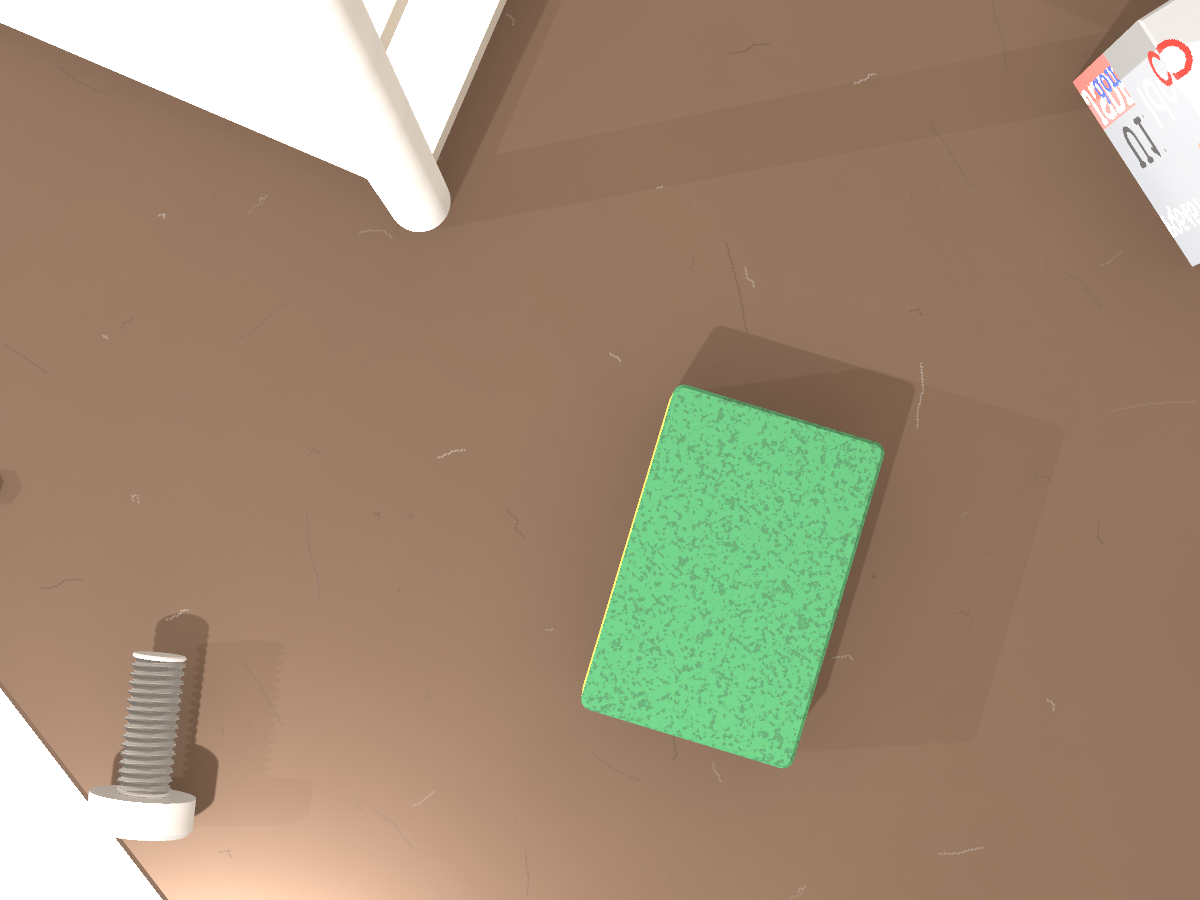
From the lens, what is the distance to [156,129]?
58.3 centimetres

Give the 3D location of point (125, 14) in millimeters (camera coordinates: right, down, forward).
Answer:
(-140, -129, 572)

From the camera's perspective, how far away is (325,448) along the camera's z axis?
0.579m

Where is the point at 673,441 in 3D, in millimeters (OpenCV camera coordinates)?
(21, -2, 543)

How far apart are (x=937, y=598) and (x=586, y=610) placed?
105 mm

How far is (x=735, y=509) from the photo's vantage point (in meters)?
0.542

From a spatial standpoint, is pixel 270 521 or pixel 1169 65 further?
pixel 270 521

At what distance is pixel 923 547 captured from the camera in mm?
578

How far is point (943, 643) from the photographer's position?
577 mm

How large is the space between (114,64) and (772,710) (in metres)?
0.269

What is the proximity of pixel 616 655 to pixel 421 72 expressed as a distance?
0.593ft

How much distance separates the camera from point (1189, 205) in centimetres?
55.4

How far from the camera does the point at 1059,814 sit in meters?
0.575

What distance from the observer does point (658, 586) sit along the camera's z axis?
0.541 meters

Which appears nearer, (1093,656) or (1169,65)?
(1169,65)

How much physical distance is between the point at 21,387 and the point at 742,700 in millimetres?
234
